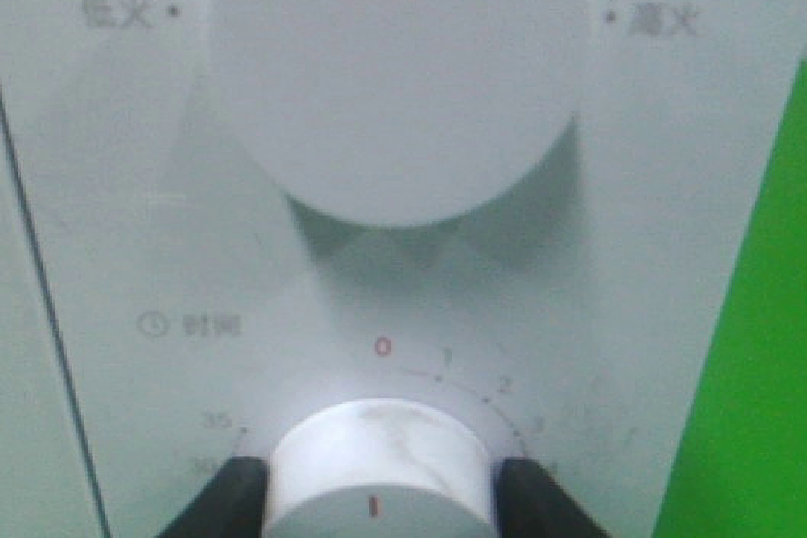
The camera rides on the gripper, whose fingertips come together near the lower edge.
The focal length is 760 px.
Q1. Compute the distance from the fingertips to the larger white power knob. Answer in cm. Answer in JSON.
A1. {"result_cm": 7.2}

